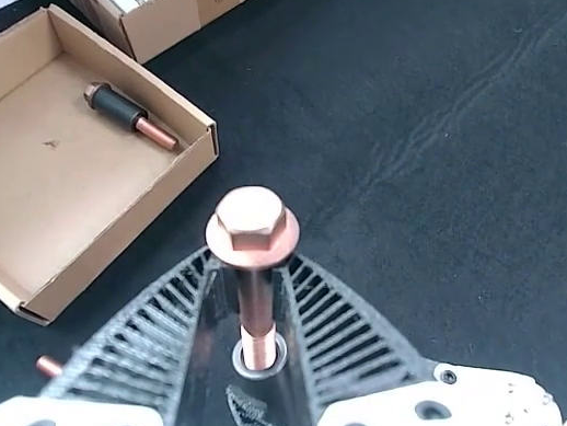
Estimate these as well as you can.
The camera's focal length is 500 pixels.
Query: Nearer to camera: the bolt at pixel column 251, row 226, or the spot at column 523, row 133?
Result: the bolt at pixel column 251, row 226
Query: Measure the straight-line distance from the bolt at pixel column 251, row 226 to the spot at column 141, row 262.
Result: 21.1 cm
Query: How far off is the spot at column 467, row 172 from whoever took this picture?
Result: 35.7 cm
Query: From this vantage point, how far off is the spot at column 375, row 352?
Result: 9.5 cm
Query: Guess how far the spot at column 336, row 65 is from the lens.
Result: 38.5 cm
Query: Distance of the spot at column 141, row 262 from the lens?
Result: 31.0 cm
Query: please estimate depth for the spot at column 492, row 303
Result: 32.0 cm
